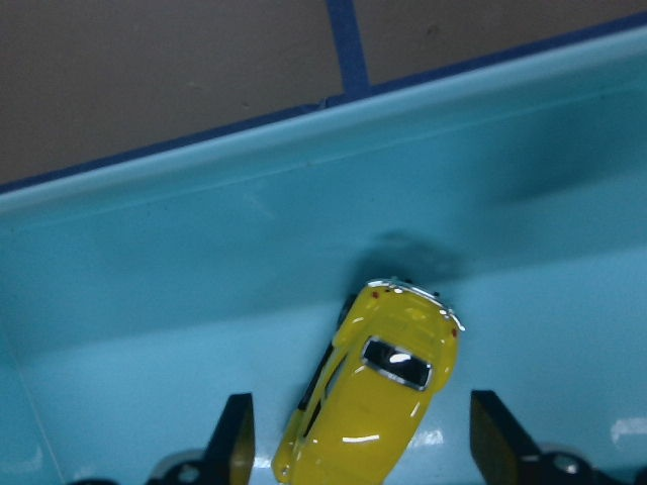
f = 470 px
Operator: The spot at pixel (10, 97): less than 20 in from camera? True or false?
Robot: True.
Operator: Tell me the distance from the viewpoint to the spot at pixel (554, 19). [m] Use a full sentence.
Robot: The spot at pixel (554, 19) has a depth from the camera of 0.175 m.
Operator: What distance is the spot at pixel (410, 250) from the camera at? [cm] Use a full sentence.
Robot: From the viewpoint of this photo, the spot at pixel (410, 250) is 19.9 cm away.
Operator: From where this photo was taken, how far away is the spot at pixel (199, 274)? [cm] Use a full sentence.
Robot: The spot at pixel (199, 274) appears at a camera distance of 21.3 cm.
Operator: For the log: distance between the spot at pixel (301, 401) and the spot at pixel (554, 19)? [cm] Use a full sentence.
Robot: The spot at pixel (301, 401) and the spot at pixel (554, 19) are 18.7 cm apart.
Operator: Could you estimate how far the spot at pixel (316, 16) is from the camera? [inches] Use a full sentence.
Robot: The distance from the camera to the spot at pixel (316, 16) is 7.4 in.
